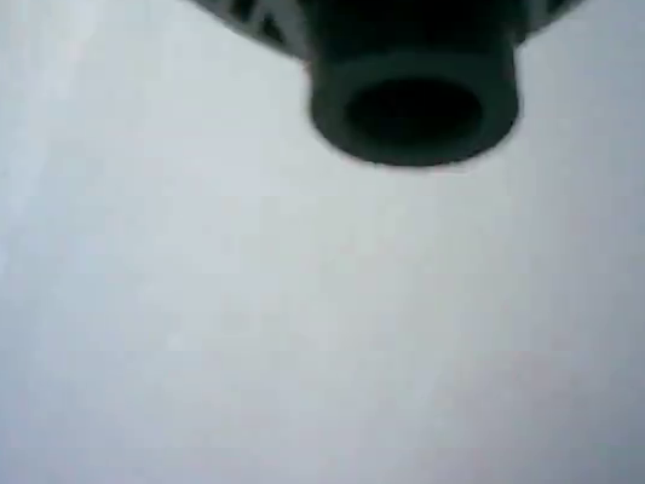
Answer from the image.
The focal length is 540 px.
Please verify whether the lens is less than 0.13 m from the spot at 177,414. no
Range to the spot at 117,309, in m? 0.261 m
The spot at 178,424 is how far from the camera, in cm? 27.1 cm
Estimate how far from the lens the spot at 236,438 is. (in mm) 271 mm
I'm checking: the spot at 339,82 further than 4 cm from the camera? yes
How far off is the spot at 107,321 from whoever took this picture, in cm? 26.2 cm
